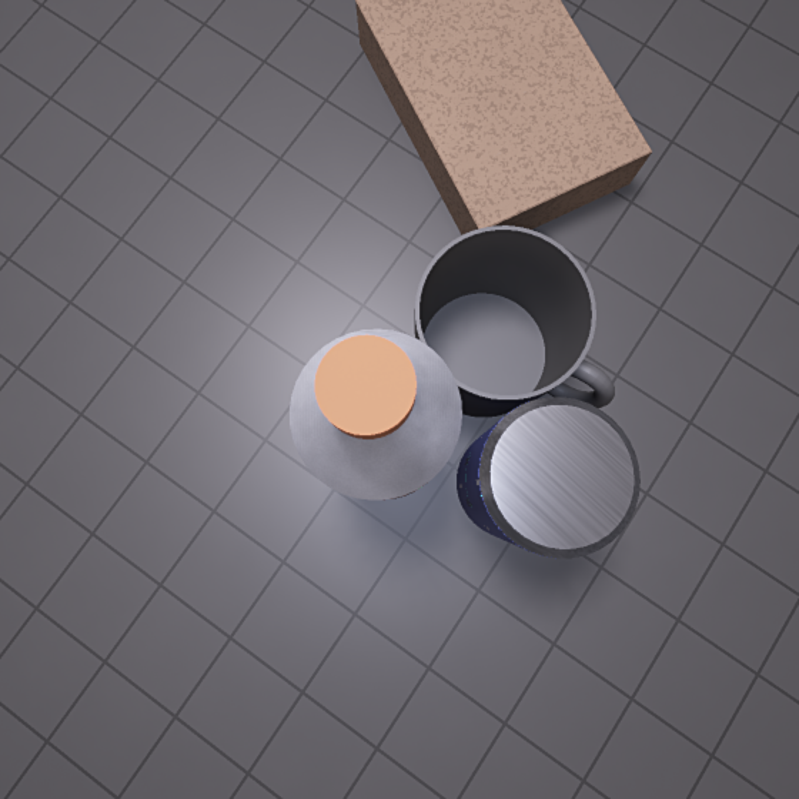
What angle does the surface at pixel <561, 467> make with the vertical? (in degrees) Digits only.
90
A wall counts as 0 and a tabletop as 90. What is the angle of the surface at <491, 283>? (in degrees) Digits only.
4
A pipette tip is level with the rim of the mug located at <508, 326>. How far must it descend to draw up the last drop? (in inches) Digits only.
3
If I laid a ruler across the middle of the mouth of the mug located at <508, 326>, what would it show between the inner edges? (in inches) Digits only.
3
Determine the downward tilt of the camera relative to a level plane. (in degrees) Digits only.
81
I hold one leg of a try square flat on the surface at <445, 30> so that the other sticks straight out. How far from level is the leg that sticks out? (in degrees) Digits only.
90
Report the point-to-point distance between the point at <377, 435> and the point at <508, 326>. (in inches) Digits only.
9
